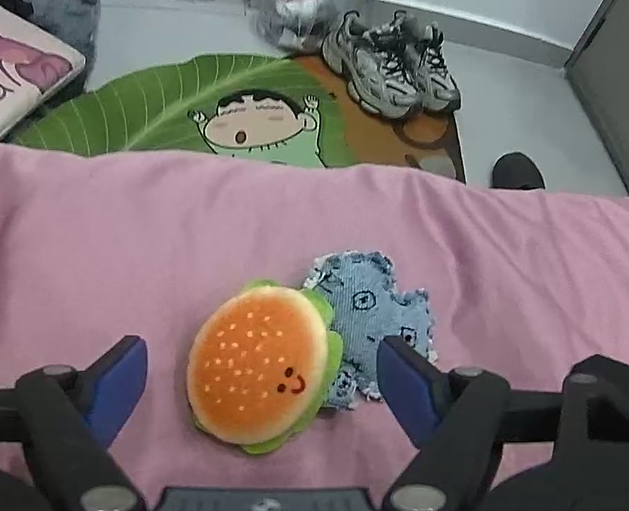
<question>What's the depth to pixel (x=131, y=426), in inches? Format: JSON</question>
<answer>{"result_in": 7.0}</answer>
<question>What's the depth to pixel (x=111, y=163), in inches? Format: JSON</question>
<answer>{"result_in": 9.2}</answer>
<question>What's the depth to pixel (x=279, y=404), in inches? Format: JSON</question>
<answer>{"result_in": 6.8}</answer>
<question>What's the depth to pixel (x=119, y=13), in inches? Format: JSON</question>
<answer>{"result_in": 39.3}</answer>
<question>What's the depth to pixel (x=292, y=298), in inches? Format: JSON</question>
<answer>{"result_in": 7.5}</answer>
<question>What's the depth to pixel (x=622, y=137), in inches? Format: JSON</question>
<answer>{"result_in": 45.8}</answer>
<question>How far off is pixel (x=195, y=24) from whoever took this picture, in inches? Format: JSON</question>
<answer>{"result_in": 40.7}</answer>
